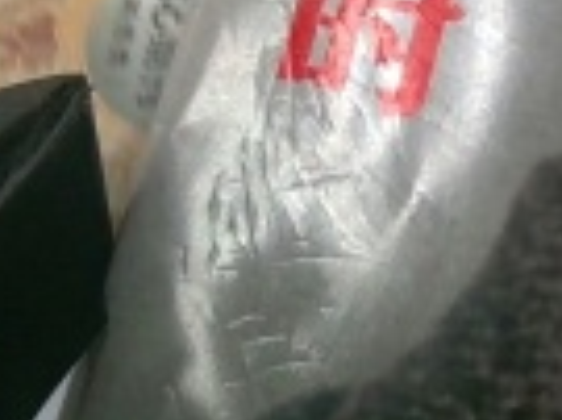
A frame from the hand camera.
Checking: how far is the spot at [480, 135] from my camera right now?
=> Approximately 8.6 centimetres.
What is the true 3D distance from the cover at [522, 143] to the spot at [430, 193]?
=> Approximately 1.0 centimetres.
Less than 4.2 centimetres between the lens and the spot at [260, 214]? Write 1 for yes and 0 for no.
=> 0
